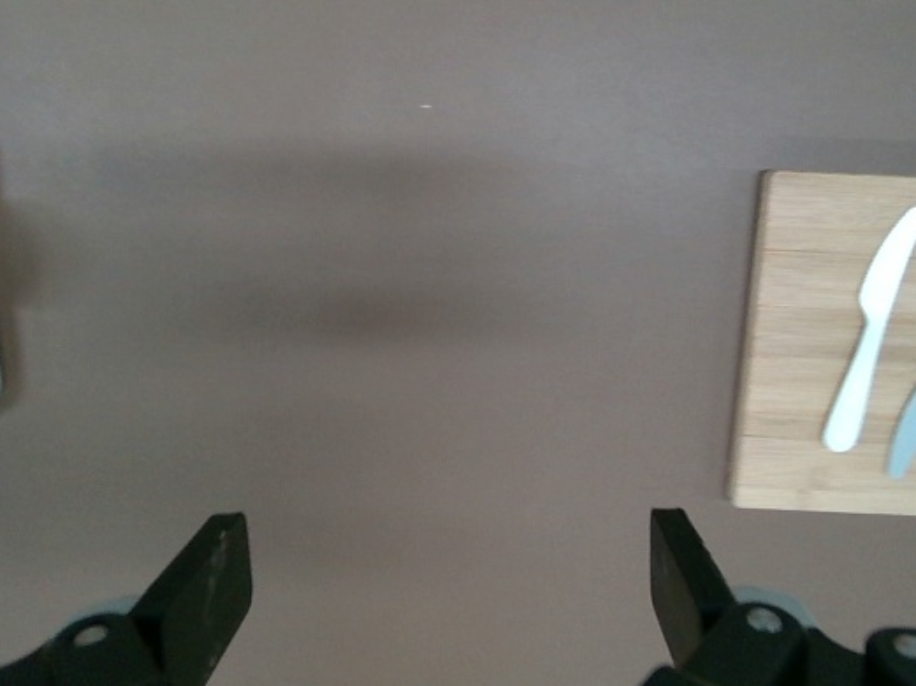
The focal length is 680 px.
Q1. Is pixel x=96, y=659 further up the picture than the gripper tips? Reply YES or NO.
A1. NO.

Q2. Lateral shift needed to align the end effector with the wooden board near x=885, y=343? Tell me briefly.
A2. Approximately 27.9 centimeters right.

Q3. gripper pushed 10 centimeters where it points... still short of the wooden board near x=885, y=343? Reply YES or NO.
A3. YES

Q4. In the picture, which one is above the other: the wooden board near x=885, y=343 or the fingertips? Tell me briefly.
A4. In the picture, the wooden board near x=885, y=343 is above the fingertips.

